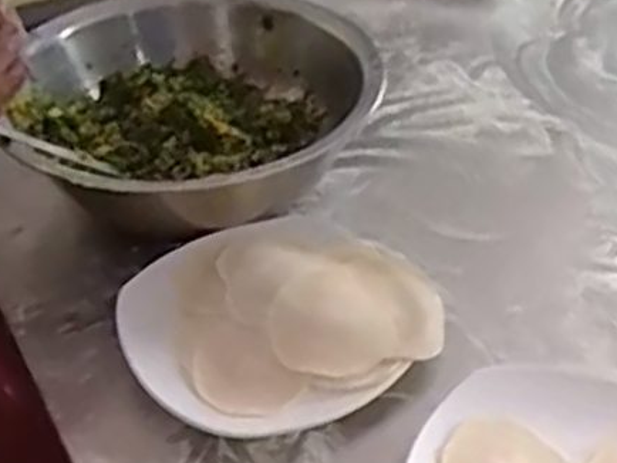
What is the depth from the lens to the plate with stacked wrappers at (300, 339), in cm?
59.9
